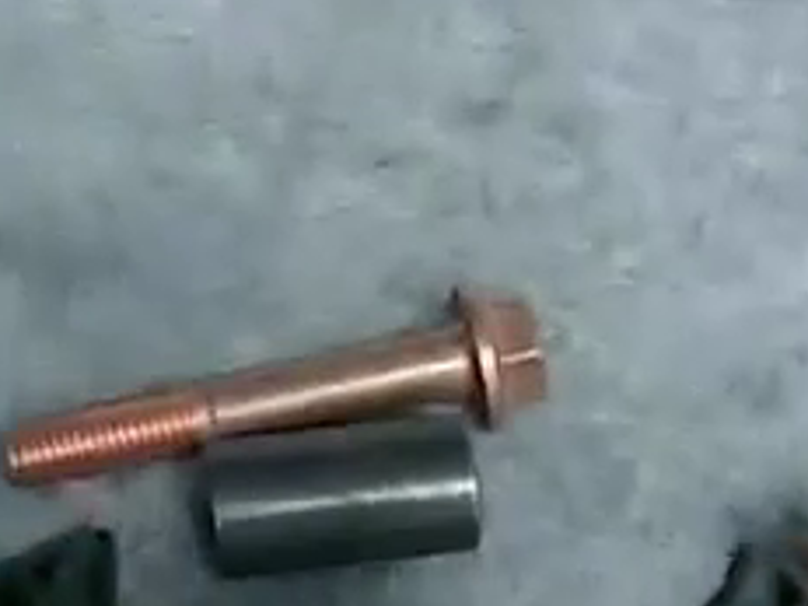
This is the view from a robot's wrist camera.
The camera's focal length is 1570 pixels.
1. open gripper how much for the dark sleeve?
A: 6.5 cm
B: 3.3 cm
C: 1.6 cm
C
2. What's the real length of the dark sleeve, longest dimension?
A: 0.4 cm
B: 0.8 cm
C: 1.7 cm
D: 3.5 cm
D
